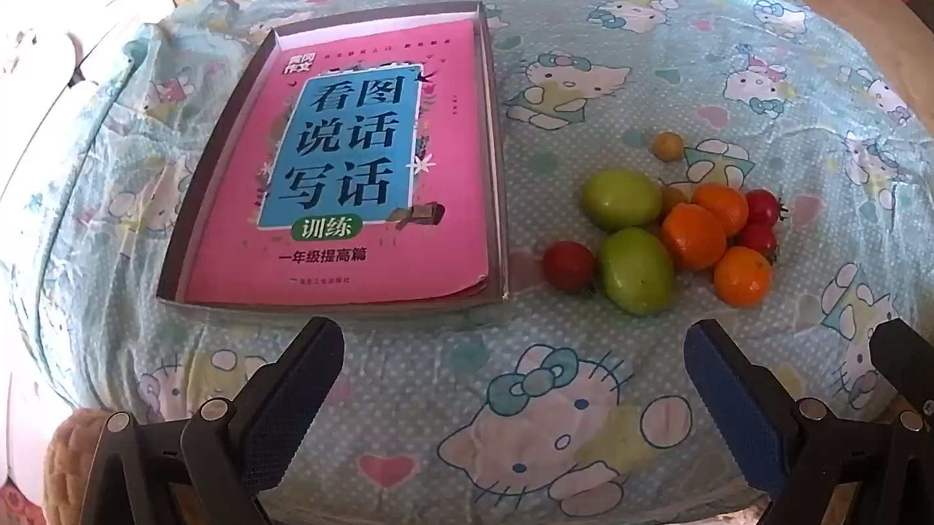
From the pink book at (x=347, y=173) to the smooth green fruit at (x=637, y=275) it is 8.0 inches.
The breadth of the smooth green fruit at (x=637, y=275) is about 1.7 inches.
